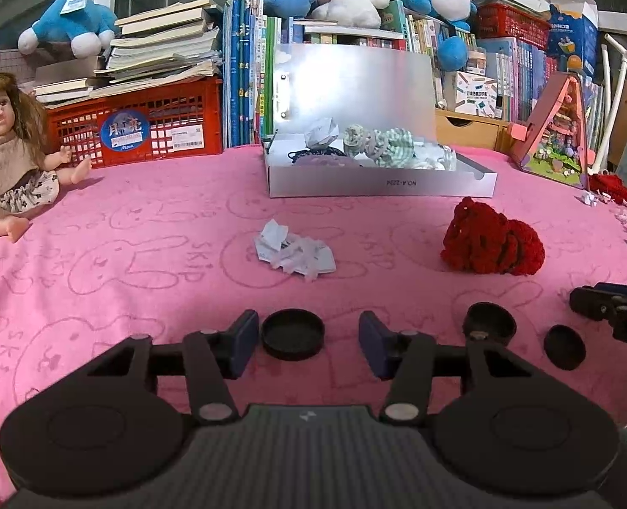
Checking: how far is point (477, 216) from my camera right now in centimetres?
Roughly 21.0 cm from the viewpoint.
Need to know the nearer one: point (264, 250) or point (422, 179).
Point (264, 250) sits closer.
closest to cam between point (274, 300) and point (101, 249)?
Point (274, 300) is the nearer one.
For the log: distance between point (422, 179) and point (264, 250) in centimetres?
About 22.5 cm apart.
